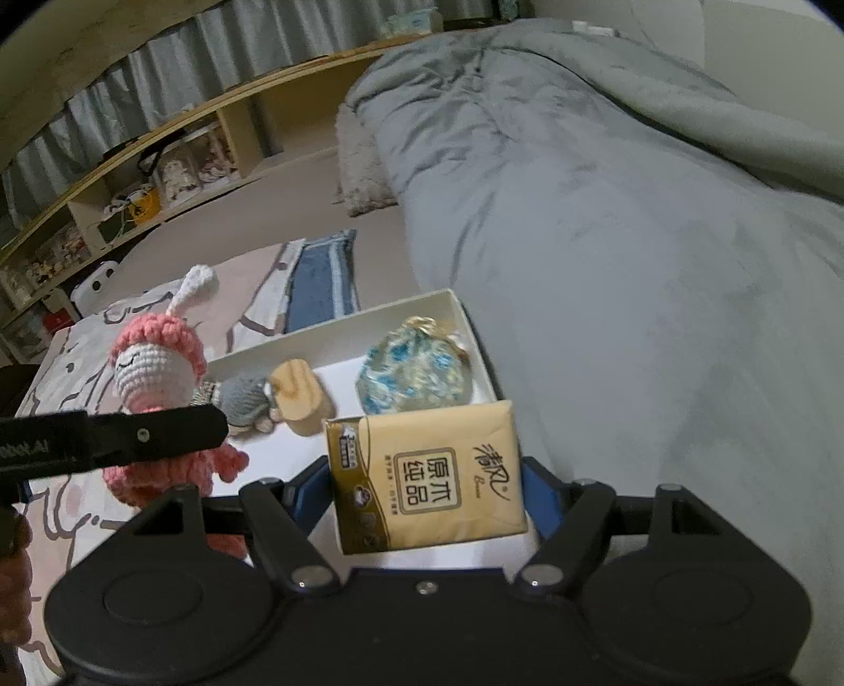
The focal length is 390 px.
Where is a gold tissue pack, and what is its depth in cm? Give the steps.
Location: (426, 477)
Endpoints: (334, 488), (519, 466)
Apparent size = √((519 - 334)² + (488 - 466)²) = 186 px
Physical size ≈ 6.0 cm
Distance = focal length · physical size / apparent size = 390 · 6.0 / 186 = 12.6 cm
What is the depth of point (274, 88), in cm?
101.1
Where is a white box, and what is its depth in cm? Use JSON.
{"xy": [335, 346], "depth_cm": 38.7}
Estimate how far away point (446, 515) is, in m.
0.117
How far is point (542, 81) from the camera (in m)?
0.486
